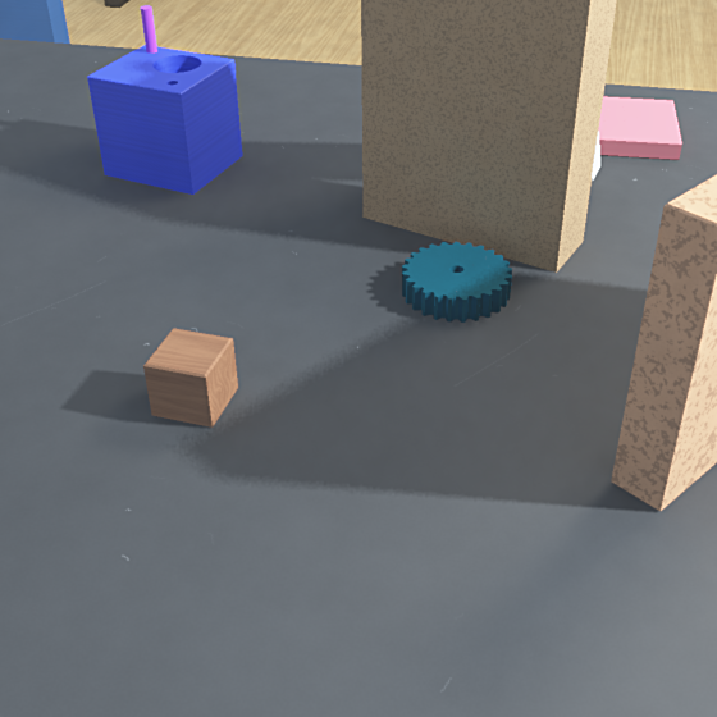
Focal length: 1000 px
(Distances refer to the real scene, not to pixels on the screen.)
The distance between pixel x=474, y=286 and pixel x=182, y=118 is 201 millimeters.
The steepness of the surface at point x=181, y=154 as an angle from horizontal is 89 deg.
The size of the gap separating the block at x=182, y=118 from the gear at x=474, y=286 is 154 millimeters.
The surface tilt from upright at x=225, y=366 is 0 deg.
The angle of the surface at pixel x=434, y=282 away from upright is 90 deg.
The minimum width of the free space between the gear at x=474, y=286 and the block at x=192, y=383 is 100 millimeters.
